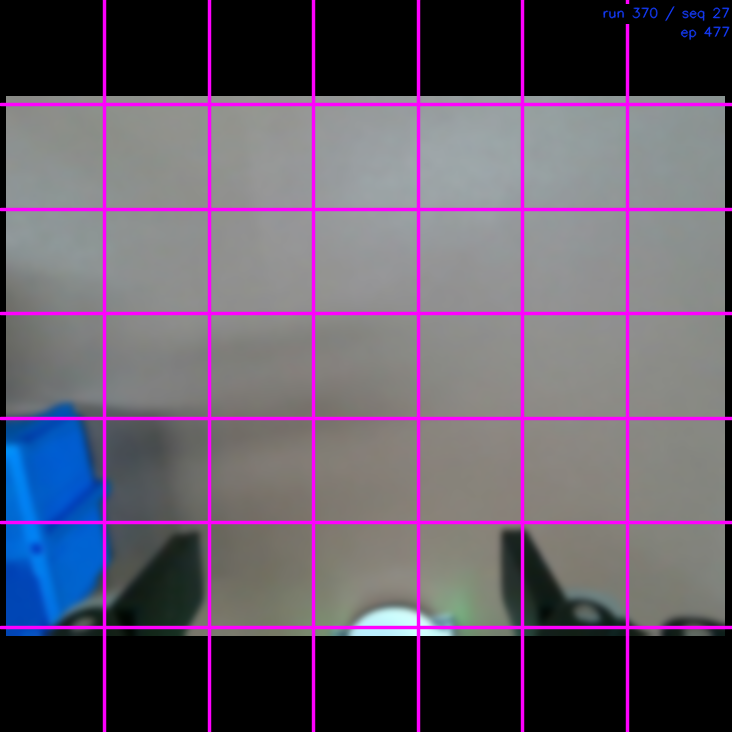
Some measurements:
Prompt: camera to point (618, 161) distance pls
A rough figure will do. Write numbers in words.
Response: sixty-one centimetres

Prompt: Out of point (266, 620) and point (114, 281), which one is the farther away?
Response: point (266, 620)

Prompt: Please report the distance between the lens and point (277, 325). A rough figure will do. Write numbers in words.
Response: sixty-seven centimetres

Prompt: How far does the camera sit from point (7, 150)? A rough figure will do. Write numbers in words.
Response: sixty-three centimetres

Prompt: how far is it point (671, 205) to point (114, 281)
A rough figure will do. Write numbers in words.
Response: seventy-two centimetres

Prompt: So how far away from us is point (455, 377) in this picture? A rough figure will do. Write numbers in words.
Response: sixty-eight centimetres

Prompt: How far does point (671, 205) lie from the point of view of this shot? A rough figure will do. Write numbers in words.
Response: sixty-two centimetres

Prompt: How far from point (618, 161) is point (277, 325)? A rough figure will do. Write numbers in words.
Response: forty-eight centimetres

